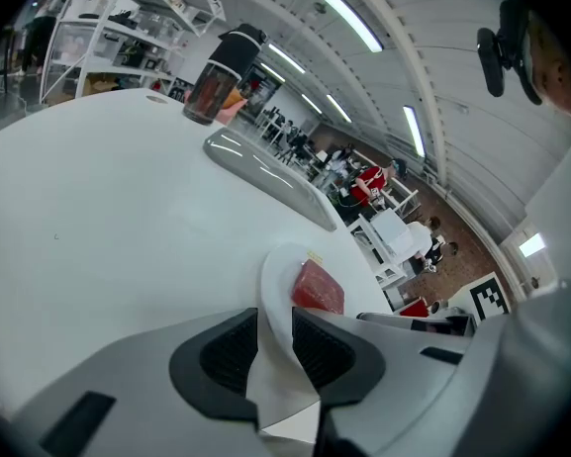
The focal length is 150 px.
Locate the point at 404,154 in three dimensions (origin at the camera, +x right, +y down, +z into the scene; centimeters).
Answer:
(308.8, -190.5, 312.0)

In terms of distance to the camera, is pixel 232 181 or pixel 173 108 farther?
pixel 173 108

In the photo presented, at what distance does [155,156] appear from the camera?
0.134m

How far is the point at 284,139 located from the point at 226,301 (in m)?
3.223

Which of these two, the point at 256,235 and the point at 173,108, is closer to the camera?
the point at 256,235

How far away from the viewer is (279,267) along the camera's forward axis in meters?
0.152

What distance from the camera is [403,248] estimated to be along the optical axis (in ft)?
4.373

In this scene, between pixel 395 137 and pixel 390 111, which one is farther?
pixel 395 137

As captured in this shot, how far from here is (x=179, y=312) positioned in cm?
7.4

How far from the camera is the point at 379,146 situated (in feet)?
12.872

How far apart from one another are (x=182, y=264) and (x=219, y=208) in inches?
3.16

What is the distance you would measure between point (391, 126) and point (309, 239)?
15.188 ft

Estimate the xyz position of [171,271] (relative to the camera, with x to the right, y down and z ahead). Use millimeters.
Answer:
(-78, 30, 86)

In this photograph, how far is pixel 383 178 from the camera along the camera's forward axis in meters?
1.608

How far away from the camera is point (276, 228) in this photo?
0.680 ft

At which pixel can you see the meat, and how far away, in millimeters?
(316,288), 145 millimeters

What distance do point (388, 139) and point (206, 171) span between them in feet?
16.333

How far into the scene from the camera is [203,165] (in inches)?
7.37
